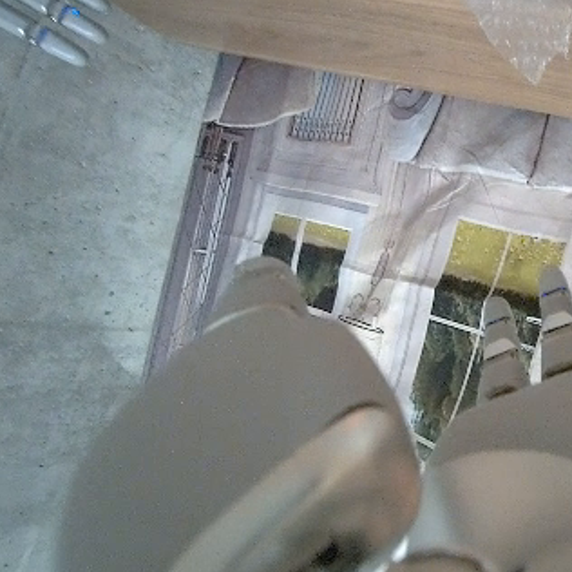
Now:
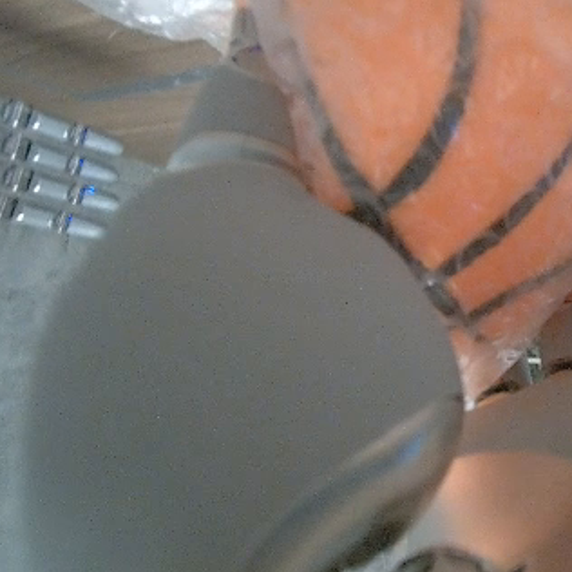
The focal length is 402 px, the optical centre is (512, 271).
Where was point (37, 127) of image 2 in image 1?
out of view
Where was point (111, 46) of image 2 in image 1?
out of view
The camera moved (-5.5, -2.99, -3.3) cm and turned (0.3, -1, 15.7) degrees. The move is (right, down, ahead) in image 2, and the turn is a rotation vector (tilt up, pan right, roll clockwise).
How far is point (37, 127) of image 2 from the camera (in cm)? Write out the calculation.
In image 1: out of view, so can't triangulate
Depth by eye ≈ 29.9 cm
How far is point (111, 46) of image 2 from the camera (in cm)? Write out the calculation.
In image 1: out of view, so can't triangulate
Depth by eye ≈ 36.2 cm
